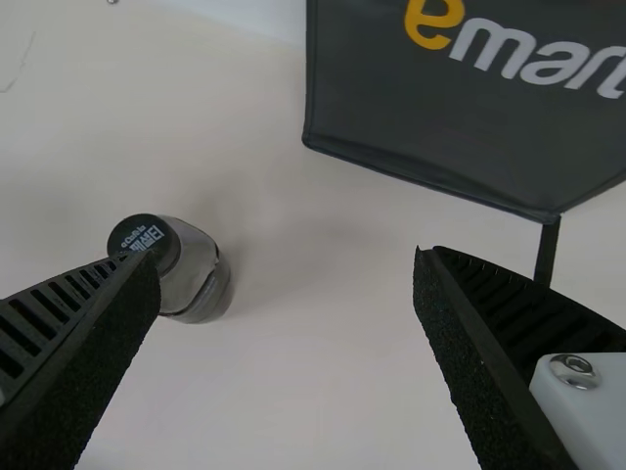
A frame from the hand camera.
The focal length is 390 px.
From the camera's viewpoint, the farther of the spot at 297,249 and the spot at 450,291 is the spot at 297,249.
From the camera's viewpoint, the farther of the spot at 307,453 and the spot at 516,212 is the spot at 516,212.
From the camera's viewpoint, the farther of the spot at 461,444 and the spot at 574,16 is the spot at 461,444.
